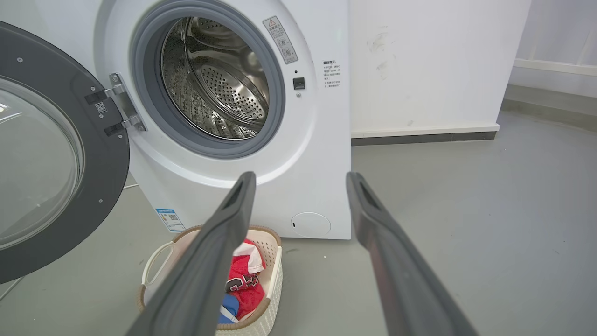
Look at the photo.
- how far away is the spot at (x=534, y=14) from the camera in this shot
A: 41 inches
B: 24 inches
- A: 41 inches
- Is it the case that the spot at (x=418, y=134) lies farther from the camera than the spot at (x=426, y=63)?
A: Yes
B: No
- A: Yes
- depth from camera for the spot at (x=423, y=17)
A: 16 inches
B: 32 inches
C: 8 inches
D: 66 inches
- B: 32 inches
